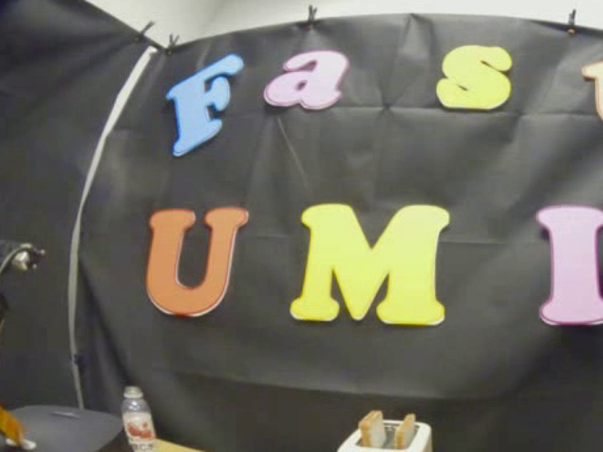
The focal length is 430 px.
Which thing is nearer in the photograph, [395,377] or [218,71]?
[395,377]

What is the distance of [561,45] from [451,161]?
60.2 centimetres

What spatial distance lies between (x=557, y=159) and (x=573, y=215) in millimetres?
180

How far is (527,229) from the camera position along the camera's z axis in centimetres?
85.1

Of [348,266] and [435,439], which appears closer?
[435,439]

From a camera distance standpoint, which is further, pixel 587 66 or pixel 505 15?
pixel 505 15

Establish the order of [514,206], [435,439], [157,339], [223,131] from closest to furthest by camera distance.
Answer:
[435,439]
[514,206]
[157,339]
[223,131]

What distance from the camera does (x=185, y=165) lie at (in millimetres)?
1215

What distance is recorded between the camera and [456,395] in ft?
2.567

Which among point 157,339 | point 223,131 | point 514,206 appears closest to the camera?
point 514,206

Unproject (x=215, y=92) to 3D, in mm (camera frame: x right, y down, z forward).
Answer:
(-324, -480, 1301)

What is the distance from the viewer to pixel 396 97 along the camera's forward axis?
3.644 ft

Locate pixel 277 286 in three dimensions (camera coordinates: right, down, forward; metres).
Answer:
(-0.061, 0.158, 1.019)

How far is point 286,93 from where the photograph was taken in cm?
122.0

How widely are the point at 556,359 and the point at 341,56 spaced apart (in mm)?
1134

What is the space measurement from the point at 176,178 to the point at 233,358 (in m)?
0.585

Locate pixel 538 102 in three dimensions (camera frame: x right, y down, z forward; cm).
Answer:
(58.5, -40.8, 97.4)

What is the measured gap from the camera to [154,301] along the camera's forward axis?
109.8cm

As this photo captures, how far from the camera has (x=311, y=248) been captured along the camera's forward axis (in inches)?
40.51

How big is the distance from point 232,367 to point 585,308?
2.777 ft

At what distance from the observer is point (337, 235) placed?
1021 mm

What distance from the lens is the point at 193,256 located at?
110.4 centimetres

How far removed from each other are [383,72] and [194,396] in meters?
1.087
